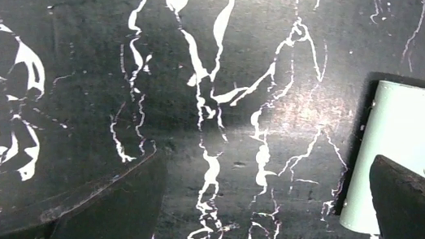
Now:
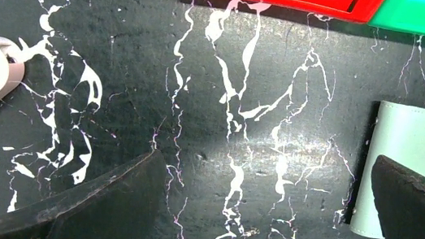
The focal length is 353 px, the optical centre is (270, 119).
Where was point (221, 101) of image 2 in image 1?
[190, 83]
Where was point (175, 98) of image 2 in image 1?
[135, 81]
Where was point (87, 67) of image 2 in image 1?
[22, 46]
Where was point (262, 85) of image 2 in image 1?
[238, 64]
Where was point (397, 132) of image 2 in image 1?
[397, 119]
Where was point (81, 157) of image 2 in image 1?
[27, 150]
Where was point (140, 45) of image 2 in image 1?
[85, 18]
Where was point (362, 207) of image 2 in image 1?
[354, 199]
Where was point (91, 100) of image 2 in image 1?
[31, 85]
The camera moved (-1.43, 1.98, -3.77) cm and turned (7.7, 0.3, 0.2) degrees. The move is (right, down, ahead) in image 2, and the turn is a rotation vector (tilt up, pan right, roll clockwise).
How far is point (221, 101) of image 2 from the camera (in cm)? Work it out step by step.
In image 1: (190, 83)
Lens distortion: small
Corrected for the turn = (190, 83) rotated by (-7.7, -0.3, -0.2) degrees = (188, 131)
Disparity in x = 188 - 221 = -33 px
Pixels from centre = 188 - 270 = -82 px
Depth = (focal length · move right - pixels from centre · move ahead) / disparity = (353 · (-1.43) - (-82) · (-3.77)) / (-33) = (-504.79 - 309.14) / (-33) = -813.93 / (-33) = 24.7 cm
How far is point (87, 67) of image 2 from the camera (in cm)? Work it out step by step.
In image 1: (22, 46)
Lens distortion: small
Corrected for the turn = (22, 46) rotated by (-7.7, -0.3, -0.2) degrees = (24, 95)
Disparity in x = 24 - 87 = -63 px
Pixels from centre = 24 - 270 = -246 px
Depth = (focal length · move right - pixels from centre · move ahead) / disparity = (353 · (-1.43) - (-246) · (-3.77)) / (-63) = (-504.79 - 927.42) / (-63) = -1432.21 / (-63) = 22.7 cm
